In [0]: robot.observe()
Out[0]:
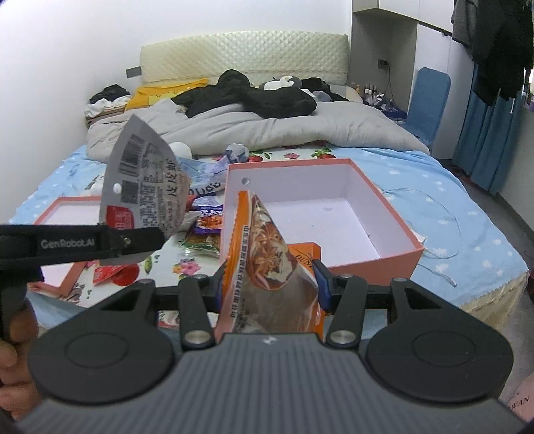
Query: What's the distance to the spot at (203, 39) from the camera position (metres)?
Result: 1.714
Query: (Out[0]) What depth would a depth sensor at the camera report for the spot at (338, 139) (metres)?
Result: 0.918
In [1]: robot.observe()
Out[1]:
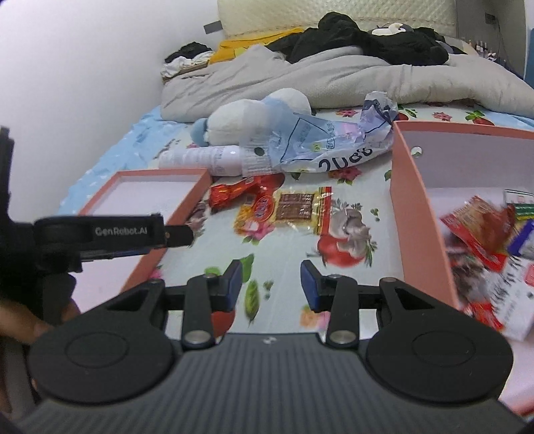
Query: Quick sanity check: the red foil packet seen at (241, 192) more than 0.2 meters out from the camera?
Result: Yes
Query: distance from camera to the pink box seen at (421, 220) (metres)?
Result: 0.199
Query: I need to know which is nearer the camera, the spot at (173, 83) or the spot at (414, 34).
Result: spot at (414, 34)
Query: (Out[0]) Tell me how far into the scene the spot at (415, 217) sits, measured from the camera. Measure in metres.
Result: 0.587
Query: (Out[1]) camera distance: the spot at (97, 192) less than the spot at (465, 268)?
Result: No
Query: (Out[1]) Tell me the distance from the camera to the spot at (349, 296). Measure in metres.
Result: 0.078
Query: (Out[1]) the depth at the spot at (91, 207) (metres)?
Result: 0.509
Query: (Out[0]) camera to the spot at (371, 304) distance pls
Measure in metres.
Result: 0.085
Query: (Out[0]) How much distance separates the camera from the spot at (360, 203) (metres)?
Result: 0.565
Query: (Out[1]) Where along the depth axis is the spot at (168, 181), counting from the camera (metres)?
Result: 0.522
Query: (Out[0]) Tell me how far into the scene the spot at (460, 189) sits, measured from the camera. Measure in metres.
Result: 0.723
